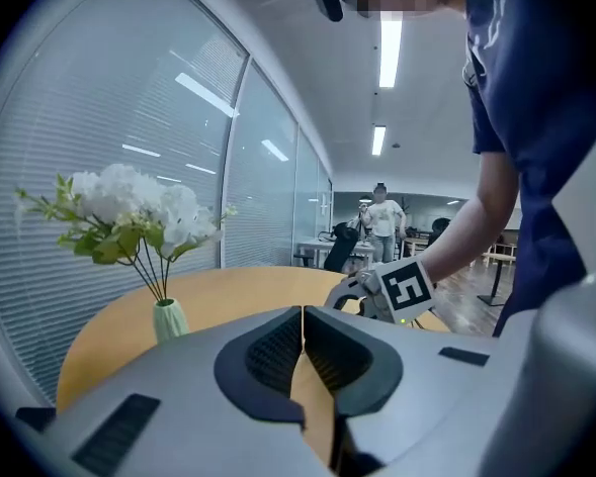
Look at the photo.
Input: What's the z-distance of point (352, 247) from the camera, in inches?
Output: ~55 in
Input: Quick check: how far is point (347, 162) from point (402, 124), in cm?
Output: ~208 cm
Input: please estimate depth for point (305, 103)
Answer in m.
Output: ~1.92 m
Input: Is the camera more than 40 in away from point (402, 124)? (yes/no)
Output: yes
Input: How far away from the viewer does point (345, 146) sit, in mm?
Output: ~4026 mm
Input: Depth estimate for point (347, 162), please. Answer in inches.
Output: ~182 in
